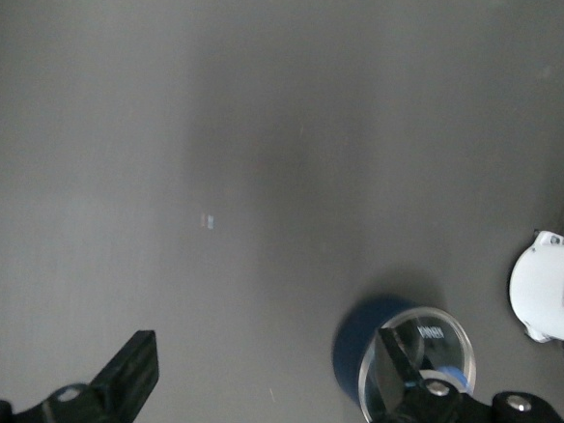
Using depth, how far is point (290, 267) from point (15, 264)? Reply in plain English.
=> About 30.2 cm apart.
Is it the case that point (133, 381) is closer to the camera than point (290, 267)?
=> yes
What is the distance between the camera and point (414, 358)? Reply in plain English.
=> About 45.2 cm.
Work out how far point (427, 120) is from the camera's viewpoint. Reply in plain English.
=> Looks like 54.5 cm.
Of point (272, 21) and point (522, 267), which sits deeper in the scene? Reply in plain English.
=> That's point (522, 267).
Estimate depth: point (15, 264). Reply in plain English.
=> It's 39.0 cm away.
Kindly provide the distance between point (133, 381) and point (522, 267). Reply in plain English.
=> They're about 65.3 cm apart.
